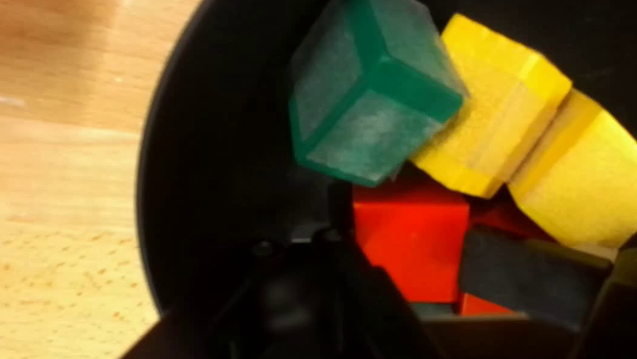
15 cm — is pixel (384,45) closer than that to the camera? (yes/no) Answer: Yes
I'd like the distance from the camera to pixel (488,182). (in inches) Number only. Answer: 5.0
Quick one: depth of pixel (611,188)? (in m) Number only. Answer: 0.116
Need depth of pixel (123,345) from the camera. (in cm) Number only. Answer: 20.1
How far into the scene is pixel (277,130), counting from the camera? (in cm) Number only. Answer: 14.6
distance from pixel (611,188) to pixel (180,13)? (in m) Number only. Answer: 0.140
